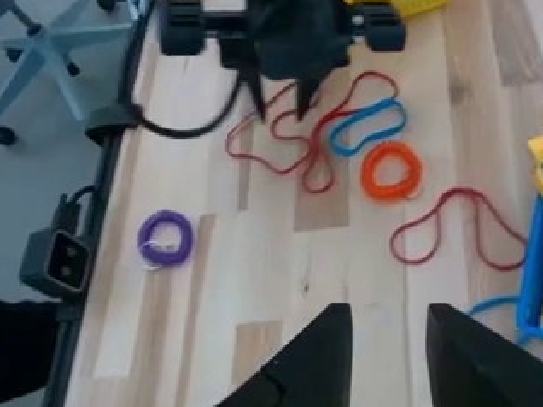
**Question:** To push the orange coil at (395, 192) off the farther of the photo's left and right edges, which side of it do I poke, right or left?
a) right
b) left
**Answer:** a)

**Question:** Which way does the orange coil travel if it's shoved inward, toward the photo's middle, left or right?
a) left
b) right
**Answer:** a)

